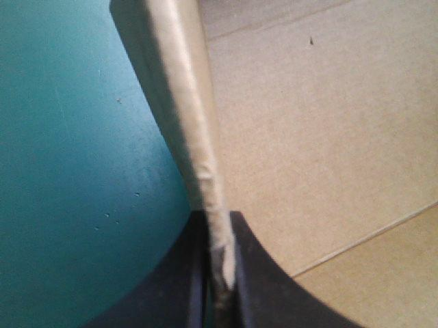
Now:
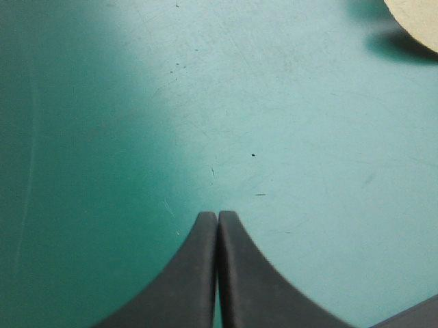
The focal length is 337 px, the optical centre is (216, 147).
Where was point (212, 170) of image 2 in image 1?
out of view
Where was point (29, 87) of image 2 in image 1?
out of view
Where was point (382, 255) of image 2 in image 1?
out of view
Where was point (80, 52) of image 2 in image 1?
out of view
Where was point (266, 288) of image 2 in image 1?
on the gripper
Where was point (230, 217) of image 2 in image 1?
on the gripper
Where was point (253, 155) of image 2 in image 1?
out of view
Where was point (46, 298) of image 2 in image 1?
out of view
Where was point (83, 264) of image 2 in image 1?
out of view
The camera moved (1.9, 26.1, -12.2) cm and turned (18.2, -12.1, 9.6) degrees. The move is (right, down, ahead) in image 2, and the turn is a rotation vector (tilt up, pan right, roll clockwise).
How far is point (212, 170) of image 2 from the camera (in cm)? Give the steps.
In image 1: out of view, so can't triangulate
Estimated depth ≈ 32.6 cm
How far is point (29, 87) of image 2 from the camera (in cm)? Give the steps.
In image 1: out of view, so can't triangulate
Estimated depth ≈ 39.6 cm
